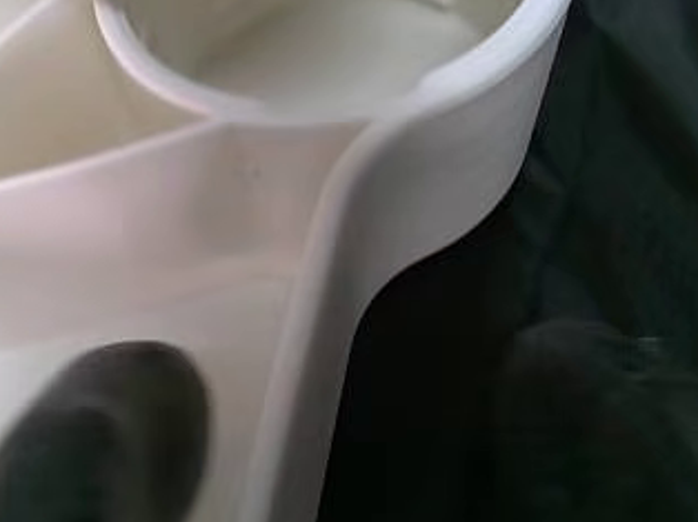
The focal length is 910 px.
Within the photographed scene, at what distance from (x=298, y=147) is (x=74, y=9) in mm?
48

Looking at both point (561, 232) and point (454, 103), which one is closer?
point (454, 103)

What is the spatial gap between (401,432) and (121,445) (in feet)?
0.20

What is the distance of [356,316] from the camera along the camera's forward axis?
0.12 meters

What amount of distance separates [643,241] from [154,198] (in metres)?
0.08

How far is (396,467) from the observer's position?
0.13 metres

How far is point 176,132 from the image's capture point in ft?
0.36

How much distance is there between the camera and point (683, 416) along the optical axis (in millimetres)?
72

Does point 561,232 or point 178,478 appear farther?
point 561,232

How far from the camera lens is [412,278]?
0.494 ft

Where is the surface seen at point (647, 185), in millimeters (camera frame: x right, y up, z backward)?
(49, 12, -156)

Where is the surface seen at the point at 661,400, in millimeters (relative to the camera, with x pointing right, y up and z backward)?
(25, -11, -75)

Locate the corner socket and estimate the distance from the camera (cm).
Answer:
(310, 36), 15.8 cm

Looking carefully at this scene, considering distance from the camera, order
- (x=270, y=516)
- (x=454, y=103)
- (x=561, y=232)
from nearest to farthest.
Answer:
1. (x=270, y=516)
2. (x=454, y=103)
3. (x=561, y=232)

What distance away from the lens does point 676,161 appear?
0.519 feet

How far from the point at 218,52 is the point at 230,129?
5.4 cm

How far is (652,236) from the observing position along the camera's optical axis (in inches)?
5.90

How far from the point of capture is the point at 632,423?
0.07 metres
